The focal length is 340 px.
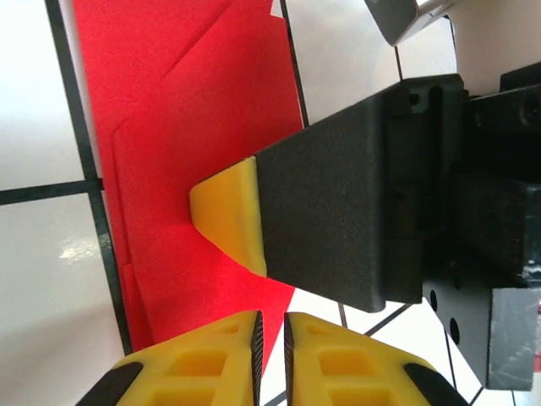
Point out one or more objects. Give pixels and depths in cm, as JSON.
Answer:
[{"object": "paper", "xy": [186, 118], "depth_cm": 12.6}]

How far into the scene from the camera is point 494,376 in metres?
0.070

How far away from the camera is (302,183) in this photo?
8.7 centimetres

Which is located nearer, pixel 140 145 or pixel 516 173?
pixel 516 173

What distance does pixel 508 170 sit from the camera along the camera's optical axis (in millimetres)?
73

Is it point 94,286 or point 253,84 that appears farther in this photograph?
point 253,84

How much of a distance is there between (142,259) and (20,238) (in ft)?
0.112

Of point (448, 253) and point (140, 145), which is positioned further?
point (140, 145)

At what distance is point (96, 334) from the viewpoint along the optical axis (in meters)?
0.102

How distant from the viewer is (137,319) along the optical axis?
0.357ft

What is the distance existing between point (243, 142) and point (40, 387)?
105 mm

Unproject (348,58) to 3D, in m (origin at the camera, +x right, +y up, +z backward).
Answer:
(0.046, 0.084, -0.191)

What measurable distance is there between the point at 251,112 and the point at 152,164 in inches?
1.99

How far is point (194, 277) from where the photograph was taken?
122mm

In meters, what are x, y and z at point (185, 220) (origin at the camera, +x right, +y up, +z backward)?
(-0.030, -0.006, -0.122)

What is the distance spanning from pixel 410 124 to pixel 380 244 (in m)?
0.032

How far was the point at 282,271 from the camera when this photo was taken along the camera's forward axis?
0.096m

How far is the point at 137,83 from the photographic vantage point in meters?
0.115
